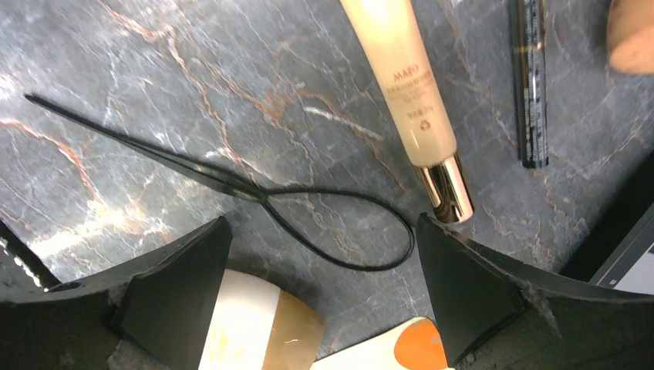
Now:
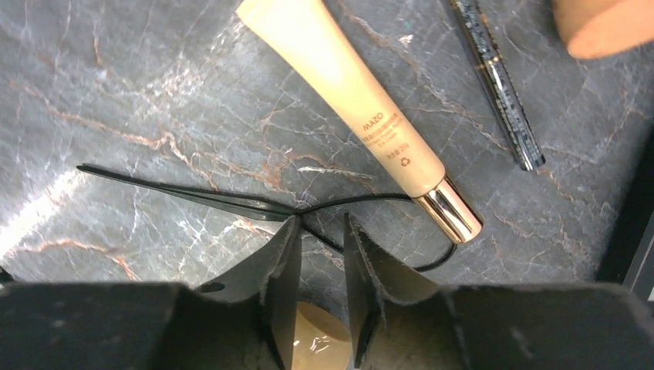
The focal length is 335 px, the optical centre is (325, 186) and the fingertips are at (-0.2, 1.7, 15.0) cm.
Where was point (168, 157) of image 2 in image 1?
[162, 55]
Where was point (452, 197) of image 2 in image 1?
[454, 176]
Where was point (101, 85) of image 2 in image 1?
out of view
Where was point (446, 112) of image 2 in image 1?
[470, 90]
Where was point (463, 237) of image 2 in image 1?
[453, 219]
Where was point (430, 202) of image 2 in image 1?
[432, 176]
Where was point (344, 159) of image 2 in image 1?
[355, 111]
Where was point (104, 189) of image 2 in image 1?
[75, 72]
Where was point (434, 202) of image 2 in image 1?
[436, 176]
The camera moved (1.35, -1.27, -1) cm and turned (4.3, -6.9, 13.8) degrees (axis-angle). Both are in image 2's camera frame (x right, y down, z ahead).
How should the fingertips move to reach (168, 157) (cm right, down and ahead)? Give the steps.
Same point in image 1: (162, 55)
Lens distortion: small
Without the rotation = (162, 55) rotated by (-4.3, 6.9, -13.8) degrees = (191, 123)
Disparity in y = 123 - 157 = -34 px
Pixels from centre = 123 - 186 = -63 px
Depth = (focal length * move down - pixels from centre * move ahead) / disparity = (335 * (-1.27) - (-63) * (-1)) / (-34) = (-425.45 - 63) / (-34) = -488.45 / (-34) = 14.4 cm
Right of the camera = (x - centre x) * depth / focal length = (168 - 325) * 14.4 / 335 = -6.7 cm
Down from the camera = (y - centre y) * depth / focal length = (157 - 186) * 14.4 / 335 = -1.2 cm
From the fingertips = (right, down, depth) - fingertips = (-6.7, -1.2, 14.4) - (-0.2, 1.7, 15.0) = (-6.5, -2.9, -0.6) cm
Would closing now pinch that exact spot? no
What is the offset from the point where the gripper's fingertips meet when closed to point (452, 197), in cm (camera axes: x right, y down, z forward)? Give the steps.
Same point in image 1: (454, 176)
Lens distortion: small
Without the rotation = (454, 176) rotated by (-4.3, 6.9, -13.8) degrees = (498, 164)
Disparity in x = 498 - 452 = 46 px
Pixels from centre = 498 - 325 = 173 px
Depth = (focal length * move right - pixels from centre * move ahead) / disparity = (335 * 1.35 - 173 * (-1)) / 46 = (452.25 - (-173)) / 46 = 625.25 / 46 = 13.6 cm
Right of the camera = (x - centre x) * depth / focal length = (452 - 325) * 13.6 / 335 = 5.2 cm
Down from the camera = (y - centre y) * depth / focal length = (197 - 186) * 13.6 / 335 = 0.4 cm
From the fingertips = (right, down, depth) - fingertips = (5.2, 0.4, 13.6) - (-0.2, 1.7, 15.0) = (5.4, -1.3, -1.4) cm
Would closing now pinch that exact spot? no
